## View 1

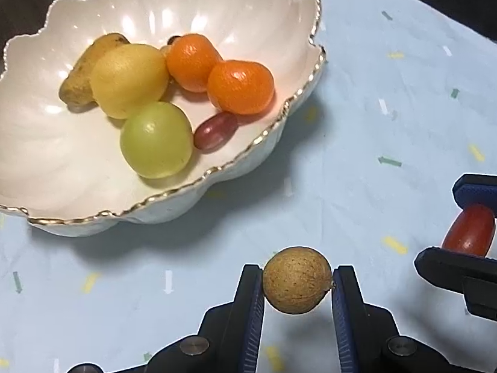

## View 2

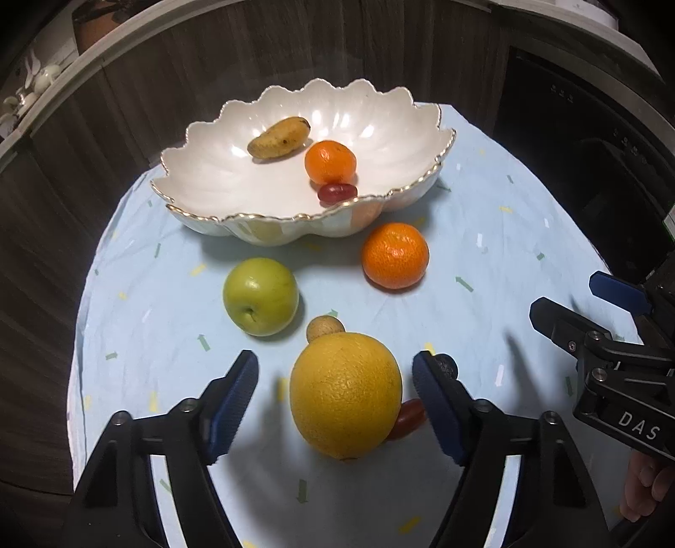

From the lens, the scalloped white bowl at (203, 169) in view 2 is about 24 cm away.
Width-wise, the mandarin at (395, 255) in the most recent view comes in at 4 cm.
